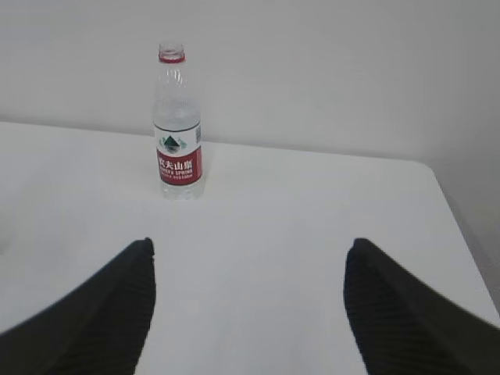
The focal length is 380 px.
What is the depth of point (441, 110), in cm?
64.3
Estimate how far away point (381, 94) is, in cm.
63.8
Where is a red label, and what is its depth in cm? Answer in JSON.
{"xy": [183, 169], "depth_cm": 53.3}
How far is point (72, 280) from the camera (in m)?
0.454
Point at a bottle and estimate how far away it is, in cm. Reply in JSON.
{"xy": [176, 108], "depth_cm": 49.1}
